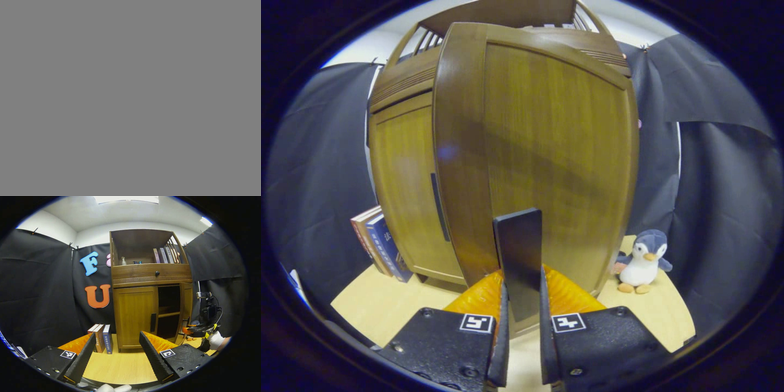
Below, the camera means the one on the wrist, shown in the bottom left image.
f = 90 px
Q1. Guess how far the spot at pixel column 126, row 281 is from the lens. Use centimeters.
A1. The depth of the spot at pixel column 126, row 281 is 49.0 cm.

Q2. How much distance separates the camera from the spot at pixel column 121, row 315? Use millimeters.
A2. The spot at pixel column 121, row 315 is at a depth of 500 mm.

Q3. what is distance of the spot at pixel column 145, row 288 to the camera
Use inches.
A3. The depth of the spot at pixel column 145, row 288 is 19.3 in.

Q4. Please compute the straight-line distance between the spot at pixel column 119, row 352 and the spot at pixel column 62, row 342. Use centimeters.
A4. A straight line from the spot at pixel column 119, row 352 to the spot at pixel column 62, row 342 would be 60.0 cm long.

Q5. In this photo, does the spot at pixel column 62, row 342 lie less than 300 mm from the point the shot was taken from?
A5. no

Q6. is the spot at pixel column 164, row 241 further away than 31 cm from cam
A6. yes

